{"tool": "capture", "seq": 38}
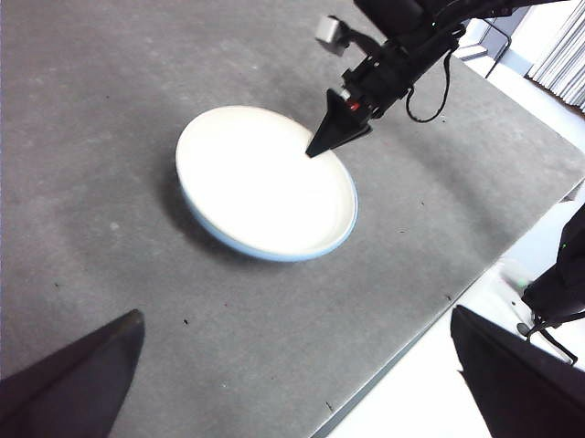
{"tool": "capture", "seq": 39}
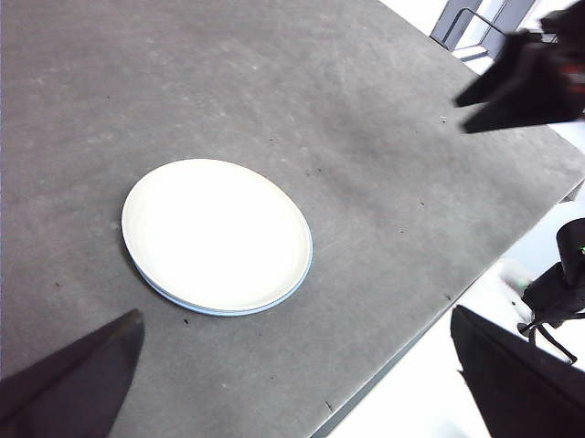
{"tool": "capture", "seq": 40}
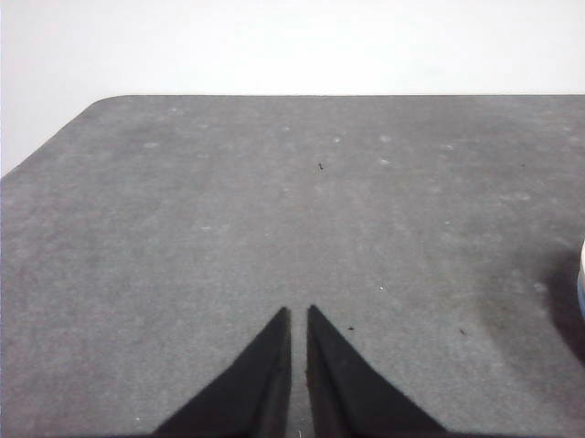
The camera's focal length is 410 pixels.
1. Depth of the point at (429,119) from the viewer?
Looks like 62.3 centimeters.
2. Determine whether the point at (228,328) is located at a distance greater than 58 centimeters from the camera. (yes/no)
no
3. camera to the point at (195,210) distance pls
About 40.0 centimeters from the camera.
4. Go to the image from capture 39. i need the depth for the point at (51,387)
It's roughly 8.3 centimeters from the lens.
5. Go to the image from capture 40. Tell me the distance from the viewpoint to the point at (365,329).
Depth: 27.3 centimeters.
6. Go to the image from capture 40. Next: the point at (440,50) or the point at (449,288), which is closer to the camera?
The point at (449,288) is in front.
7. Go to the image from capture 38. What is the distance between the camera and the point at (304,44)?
Estimated at 84.5 centimeters.
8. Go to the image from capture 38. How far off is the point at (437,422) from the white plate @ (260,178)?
32.4 centimeters or so.
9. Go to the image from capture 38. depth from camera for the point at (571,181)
Around 80.6 centimeters.
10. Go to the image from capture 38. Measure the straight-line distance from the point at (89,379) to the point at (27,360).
Close to 31.5 centimeters.
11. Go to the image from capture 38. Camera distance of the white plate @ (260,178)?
Approximately 50.0 centimeters.
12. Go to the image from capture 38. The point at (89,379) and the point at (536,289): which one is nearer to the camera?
Closer: the point at (89,379)
